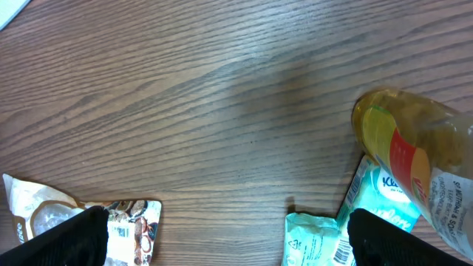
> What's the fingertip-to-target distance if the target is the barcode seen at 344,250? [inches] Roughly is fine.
7
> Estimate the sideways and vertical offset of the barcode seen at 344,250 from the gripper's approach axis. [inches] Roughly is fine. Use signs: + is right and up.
(4, -5)
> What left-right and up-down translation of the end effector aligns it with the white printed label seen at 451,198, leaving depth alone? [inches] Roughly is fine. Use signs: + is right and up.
(3, 0)
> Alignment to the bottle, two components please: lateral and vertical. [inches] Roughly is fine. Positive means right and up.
(4, 1)
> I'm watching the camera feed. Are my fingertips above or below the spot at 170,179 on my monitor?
below
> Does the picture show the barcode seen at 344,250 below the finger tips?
yes
